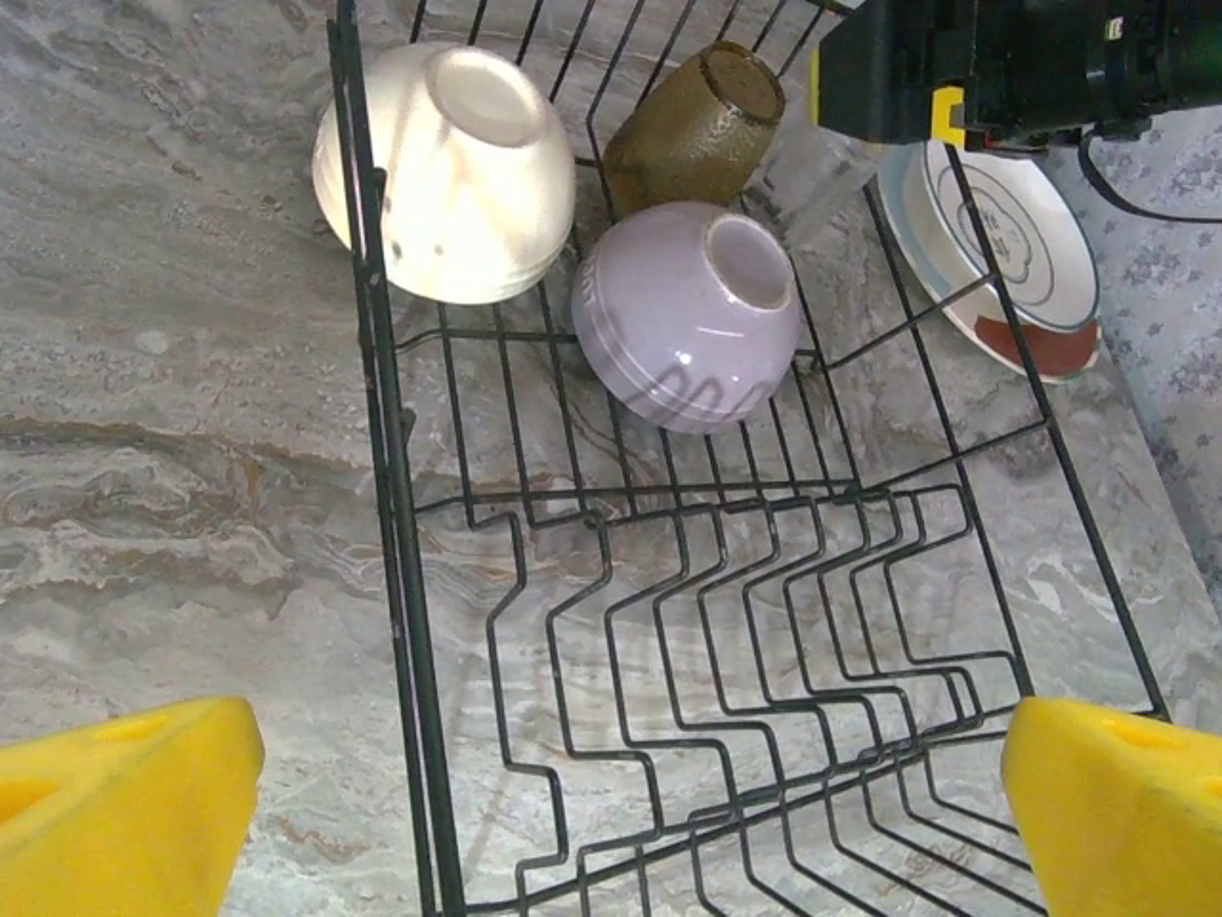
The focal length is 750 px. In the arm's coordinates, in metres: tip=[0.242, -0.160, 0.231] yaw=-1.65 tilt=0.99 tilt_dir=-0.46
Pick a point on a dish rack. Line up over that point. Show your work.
Dish rack: at (684, 692)
Going straight down, the gripper lands at: (413, 773)
Error right in the image: about 0.150 m
Error up in the image: about 0.044 m
Image right, in the arm's axes = (cos(yaw), sin(yaw)) = (cos(-1.65), sin(-1.65)) = (-0.079, -0.997)
Image up, in the arm's axes = (-sin(yaw), cos(yaw)) = (0.997, -0.079)
Move = error right * image right + error up * image up = 0.150 * (-0.079, -0.997) + 0.044 * (0.997, -0.079) = (0.032, -0.153) m
New position = tip + move = (0.242, -0.160) + (0.032, -0.153) = (0.274, -0.313) m
Distance to move = sqrt(0.032^2 + (-0.153)^2) = 0.156 m
Lined up before moving (within 0.02 m)? 0.156 >= 0.02, so no
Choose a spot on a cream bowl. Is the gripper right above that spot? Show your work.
Cream bowl: at (472, 151)
Going straight down, the gripper lands at: (413, 773)
Error right in the image: about -0.001 m
Error up in the image: about 0.219 m
Image right, in the arm's axes = (cos(yaw), sin(yaw)) = (cos(-1.65), sin(-1.65)) = (-0.079, -0.997)
Image up, in the arm's axes = (-sin(yaw), cos(yaw)) = (0.997, -0.079)
Move = error right * image right + error up * image up = -0.001 * (-0.079, -0.997) + 0.219 * (0.997, -0.079) = (0.218, -0.016) m
New position = tip + move = (0.242, -0.160) + (0.218, -0.016) = (0.460, -0.176) m
Distance to move = sqrt(0.218^2 + (-0.016)^2) = 0.219 m
Lined up (within 0.02 m)? 0.219 >= 0.02, so no
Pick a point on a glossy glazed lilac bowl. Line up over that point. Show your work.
Glossy glazed lilac bowl: at (684, 295)
Going straight down, the gripper lands at: (413, 773)
Error right in the image: about 0.097 m
Error up in the image: about 0.191 m
Image right, in the arm's axes = (cos(yaw), sin(yaw)) = (cos(-1.65), sin(-1.65)) = (-0.079, -0.997)
Image up, in the arm's axes = (-sin(yaw), cos(yaw)) = (0.997, -0.079)
Move = error right * image right + error up * image up = 0.097 * (-0.079, -0.997) + 0.191 * (0.997, -0.079) = (0.183, -0.112) m
New position = tip + move = (0.242, -0.160) + (0.183, -0.112) = (0.425, -0.272) m
Distance to move = sqrt(0.183^2 + (-0.112)^2) = 0.215 m
Lined up before moving (within 0.02 m)? 0.215 >= 0.02, so no
